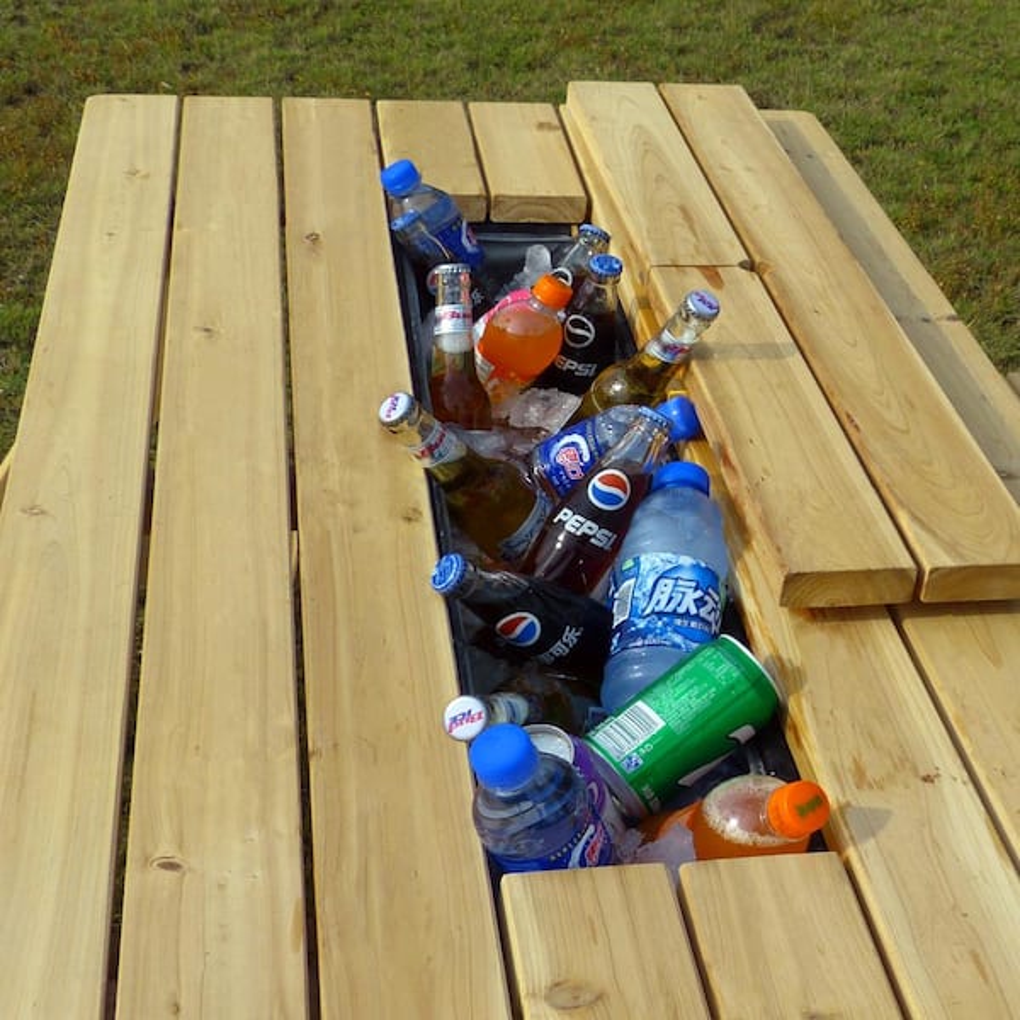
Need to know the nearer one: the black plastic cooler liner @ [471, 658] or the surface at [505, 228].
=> The black plastic cooler liner @ [471, 658].
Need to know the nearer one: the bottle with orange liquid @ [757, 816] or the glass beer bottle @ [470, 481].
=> The bottle with orange liquid.
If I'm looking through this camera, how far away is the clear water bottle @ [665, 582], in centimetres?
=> Roughly 160 cm.
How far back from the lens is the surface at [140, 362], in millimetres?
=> Roughly 1780 mm.
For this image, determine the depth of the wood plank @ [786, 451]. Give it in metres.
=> Roughly 1.66 m.
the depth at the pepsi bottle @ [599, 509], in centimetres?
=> Roughly 169 cm.
